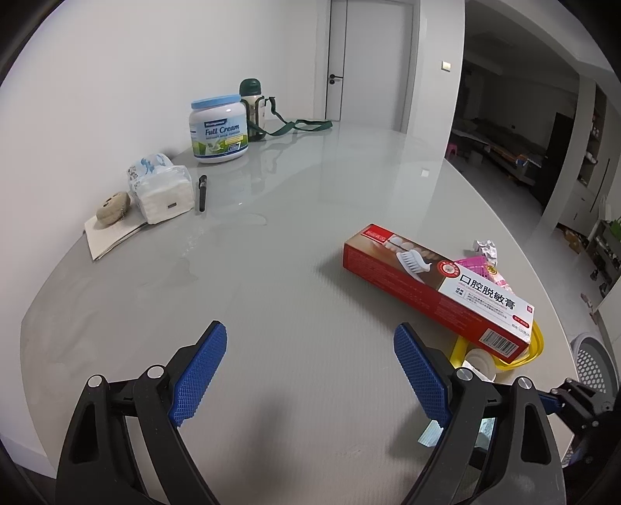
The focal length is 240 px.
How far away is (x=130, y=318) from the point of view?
0.20 meters

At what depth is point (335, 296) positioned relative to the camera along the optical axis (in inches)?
9.37

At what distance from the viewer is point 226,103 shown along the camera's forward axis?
0.43 m

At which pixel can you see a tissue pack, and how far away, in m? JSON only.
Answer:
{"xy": [163, 190], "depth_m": 0.299}

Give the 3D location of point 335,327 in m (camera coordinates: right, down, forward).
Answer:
(0.022, 0.062, 0.212)

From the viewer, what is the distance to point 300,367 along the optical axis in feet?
0.60

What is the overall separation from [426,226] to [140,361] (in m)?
0.41

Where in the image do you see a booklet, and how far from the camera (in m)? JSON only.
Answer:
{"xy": [109, 237], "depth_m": 0.289}

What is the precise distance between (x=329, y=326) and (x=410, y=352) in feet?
0.41

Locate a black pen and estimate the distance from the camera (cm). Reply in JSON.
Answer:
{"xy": [203, 192], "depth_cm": 37.5}

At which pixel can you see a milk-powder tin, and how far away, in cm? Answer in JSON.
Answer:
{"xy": [219, 130], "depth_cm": 44.4}

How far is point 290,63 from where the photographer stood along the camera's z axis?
4.387 ft

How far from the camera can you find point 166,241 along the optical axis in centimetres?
29.3

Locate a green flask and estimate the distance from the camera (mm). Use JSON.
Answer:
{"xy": [252, 109], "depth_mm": 574}

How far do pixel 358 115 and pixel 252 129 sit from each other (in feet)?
6.34

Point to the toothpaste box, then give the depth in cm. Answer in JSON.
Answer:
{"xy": [439, 288], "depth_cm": 18.6}

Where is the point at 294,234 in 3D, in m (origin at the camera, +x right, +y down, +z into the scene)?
(-0.022, -0.035, 0.312)

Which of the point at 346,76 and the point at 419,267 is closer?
the point at 419,267

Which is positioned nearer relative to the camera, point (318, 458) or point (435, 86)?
point (318, 458)

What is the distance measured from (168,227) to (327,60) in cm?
230.7

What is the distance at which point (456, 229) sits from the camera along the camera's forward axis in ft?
1.12

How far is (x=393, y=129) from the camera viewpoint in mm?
2054

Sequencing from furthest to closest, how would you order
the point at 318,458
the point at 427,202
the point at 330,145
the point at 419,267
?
the point at 330,145, the point at 427,202, the point at 419,267, the point at 318,458
